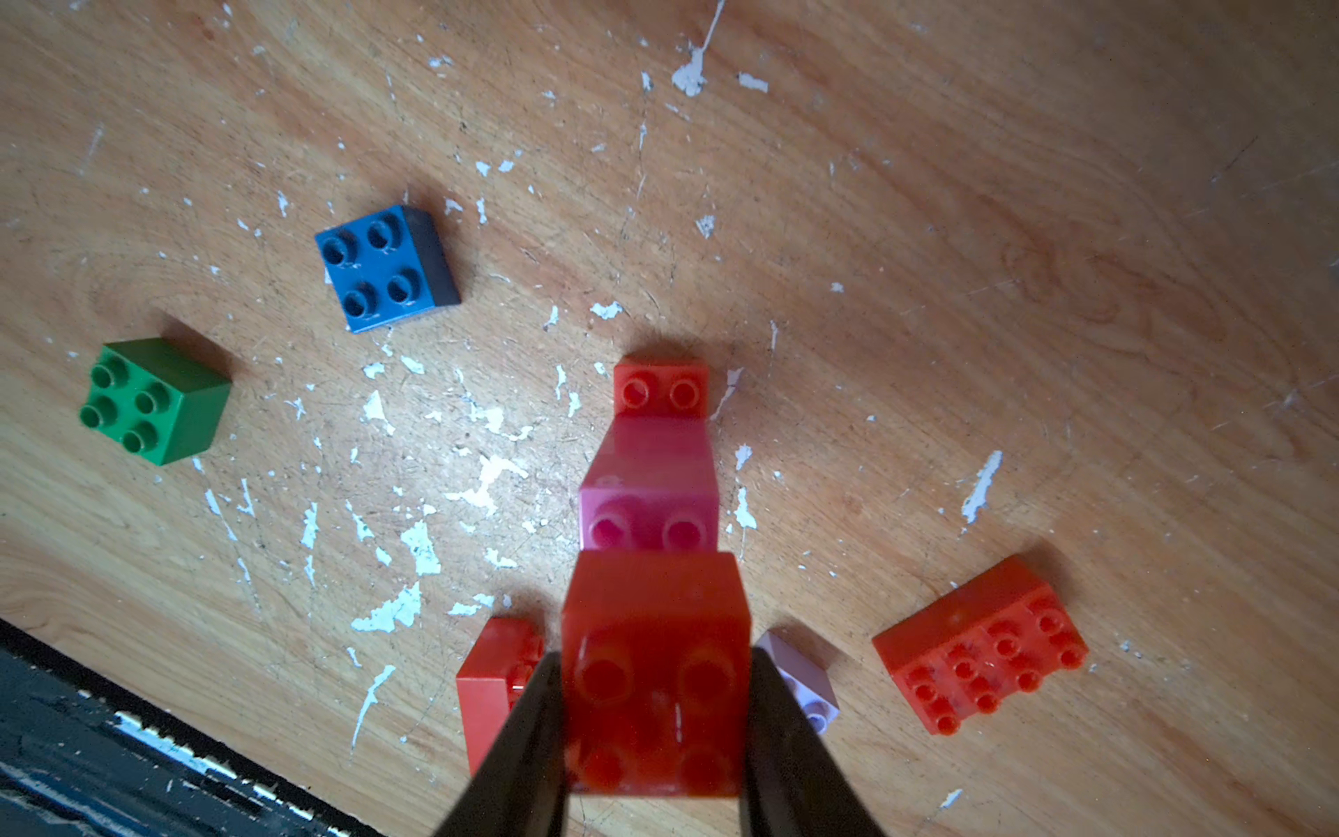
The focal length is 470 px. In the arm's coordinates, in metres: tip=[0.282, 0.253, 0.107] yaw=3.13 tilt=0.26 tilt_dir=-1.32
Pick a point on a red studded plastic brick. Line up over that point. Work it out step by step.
Red studded plastic brick: pixel (978, 649)
Going straight down, the gripper lands at: (658, 676)
Error right in the picture ≈ 0.114 m
Error up in the picture ≈ -0.048 m, ignoring height (the point only appears above the landing spot because of the viewpoint)
Picture right, in the arm's axes = (cos(yaw), sin(yaw)) = (cos(3.13), sin(3.13)) = (-1.000, 0.012)
Picture up, in the arm's axes = (-sin(yaw), cos(yaw)) = (-0.012, -1.000)
Move = error right × picture right + error up × picture up = 0.114 × (-1.000, 0.012) + (-0.048) × (-0.012, -1.000) = (-0.113, 0.049) m
Goal = tip + move = (0.282, 0.253) + (-0.113, 0.049) = (0.169, 0.302) m
Length of the move = √((-0.113)² + 0.049²) = 0.123 m
Already lined up (within 0.02 m)? 0.123 ≥ 0.02, so no
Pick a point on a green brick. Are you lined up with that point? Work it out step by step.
Green brick: pixel (155, 396)
Going straight down, the gripper lands at: (658, 676)
Error right in the picture ≈ -0.183 m
Error up in the picture ≈ 0.037 m
Picture right, in the arm's axes = (cos(yaw), sin(yaw)) = (cos(3.13), sin(3.13)) = (-1.000, 0.012)
Picture up, in the arm's axes = (-sin(yaw), cos(yaw)) = (-0.012, -1.000)
Move = error right × picture right + error up × picture up = -0.183 × (-1.000, 0.012) + 0.037 × (-0.012, -1.000) = (0.183, -0.039) m
Goal = tip + move = (0.282, 0.253) + (0.183, -0.039) = (0.465, 0.214) m
Length of the move = √(0.183² + (-0.039)²) = 0.187 m
Lined up (within 0.02 m)? 0.187 ≥ 0.02, so no
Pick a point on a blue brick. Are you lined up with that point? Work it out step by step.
Blue brick: pixel (383, 257)
Going straight down, the gripper lands at: (658, 676)
Error right in the picture ≈ -0.096 m
Error up in the picture ≈ 0.082 m
Picture right, in the arm's axes = (cos(yaw), sin(yaw)) = (cos(3.13), sin(3.13)) = (-1.000, 0.012)
Picture up, in the arm's axes = (-sin(yaw), cos(yaw)) = (-0.012, -1.000)
Move = error right × picture right + error up × picture up = -0.096 × (-1.000, 0.012) + 0.082 × (-0.012, -1.000) = (0.095, -0.083) m
Goal = tip + move = (0.282, 0.253) + (0.095, -0.083) = (0.377, 0.170) m
Length of the move = √(0.095² + (-0.083)²) = 0.126 m
Lined up (within 0.02 m)? 0.126 ≥ 0.02, so no
